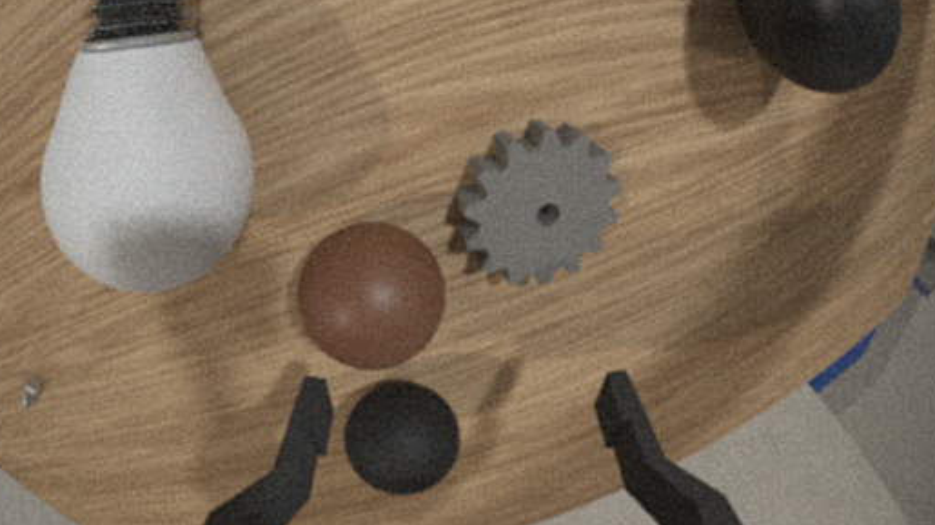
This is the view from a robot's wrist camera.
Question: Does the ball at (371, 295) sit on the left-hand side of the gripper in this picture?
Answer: Yes

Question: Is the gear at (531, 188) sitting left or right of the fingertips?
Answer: Right, no doubt.

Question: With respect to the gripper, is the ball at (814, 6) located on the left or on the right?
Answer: Going by the photo, right.

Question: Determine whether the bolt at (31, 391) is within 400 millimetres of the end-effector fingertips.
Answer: Yes

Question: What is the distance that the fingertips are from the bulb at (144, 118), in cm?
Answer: 10 centimetres.

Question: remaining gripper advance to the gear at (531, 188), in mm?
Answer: It's 32 millimetres.

